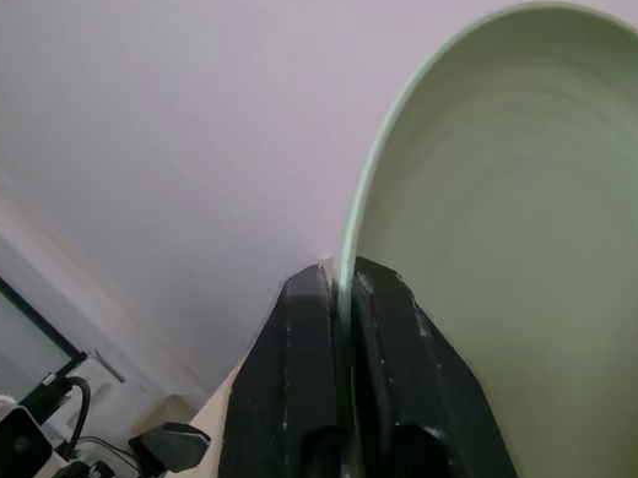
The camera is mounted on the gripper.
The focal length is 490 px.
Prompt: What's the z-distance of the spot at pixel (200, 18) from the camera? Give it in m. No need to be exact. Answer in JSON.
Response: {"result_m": 0.82}

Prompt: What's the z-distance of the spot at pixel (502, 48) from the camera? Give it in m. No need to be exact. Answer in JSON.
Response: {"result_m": 0.13}

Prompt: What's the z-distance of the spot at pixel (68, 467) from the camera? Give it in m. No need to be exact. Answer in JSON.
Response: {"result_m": 0.24}

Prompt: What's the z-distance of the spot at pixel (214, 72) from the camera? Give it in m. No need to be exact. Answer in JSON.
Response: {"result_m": 0.87}

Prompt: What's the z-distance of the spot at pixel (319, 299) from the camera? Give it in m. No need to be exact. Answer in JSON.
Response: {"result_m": 0.08}

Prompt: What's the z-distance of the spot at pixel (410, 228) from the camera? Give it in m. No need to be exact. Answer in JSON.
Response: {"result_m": 0.13}

